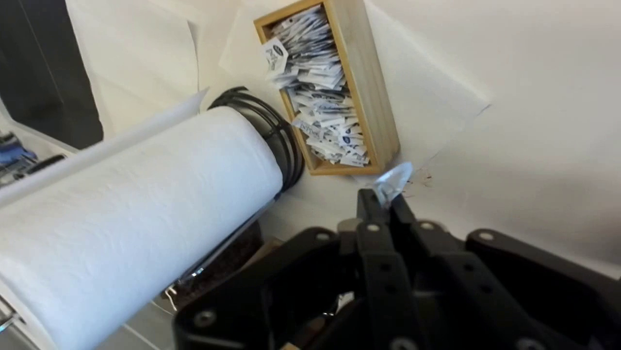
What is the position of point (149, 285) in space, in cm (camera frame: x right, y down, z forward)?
(-15.2, 10.1, 33.2)

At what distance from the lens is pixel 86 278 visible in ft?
0.95

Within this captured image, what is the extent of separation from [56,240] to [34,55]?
2.157 feet

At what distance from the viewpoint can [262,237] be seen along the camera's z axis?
65.0cm

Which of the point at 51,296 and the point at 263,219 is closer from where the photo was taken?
the point at 51,296

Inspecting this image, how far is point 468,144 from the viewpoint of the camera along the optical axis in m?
0.36

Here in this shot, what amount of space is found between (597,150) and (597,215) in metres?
0.07

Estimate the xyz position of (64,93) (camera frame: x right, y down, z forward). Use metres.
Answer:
(-0.524, -0.174, 0.753)

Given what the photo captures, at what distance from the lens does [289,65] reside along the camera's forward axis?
332 millimetres

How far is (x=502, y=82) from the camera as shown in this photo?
319 mm

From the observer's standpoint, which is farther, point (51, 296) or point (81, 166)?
point (81, 166)

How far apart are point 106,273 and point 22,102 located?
0.86 m

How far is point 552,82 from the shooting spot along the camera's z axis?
29.9cm

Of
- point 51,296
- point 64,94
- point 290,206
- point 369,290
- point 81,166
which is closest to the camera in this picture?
point 369,290

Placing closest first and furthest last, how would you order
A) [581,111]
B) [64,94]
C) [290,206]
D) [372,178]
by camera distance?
[581,111]
[372,178]
[290,206]
[64,94]

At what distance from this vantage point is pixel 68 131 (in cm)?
84.7

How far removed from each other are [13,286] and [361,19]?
36.0 centimetres

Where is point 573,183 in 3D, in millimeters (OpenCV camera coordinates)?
(242, 6, 331)

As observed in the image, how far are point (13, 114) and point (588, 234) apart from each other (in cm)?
127.3

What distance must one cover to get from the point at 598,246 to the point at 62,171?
518 millimetres

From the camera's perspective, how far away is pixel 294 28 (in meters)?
0.32

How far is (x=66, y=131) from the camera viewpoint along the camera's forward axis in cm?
84.7
